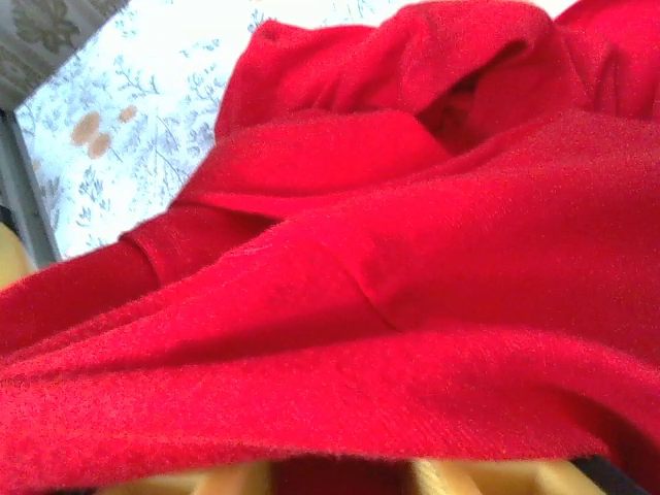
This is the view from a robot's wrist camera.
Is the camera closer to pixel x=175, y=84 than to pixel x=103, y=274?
Nope.
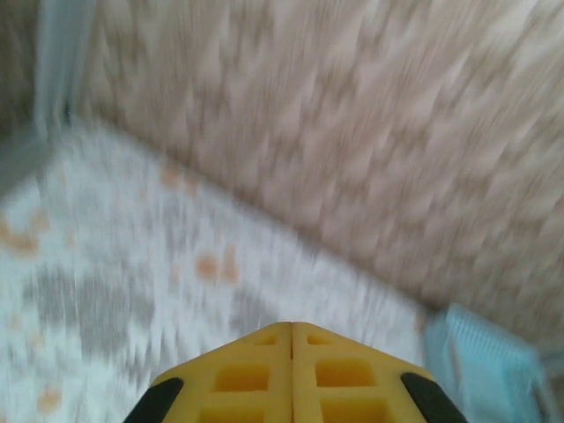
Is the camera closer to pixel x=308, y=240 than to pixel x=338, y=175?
Nope.
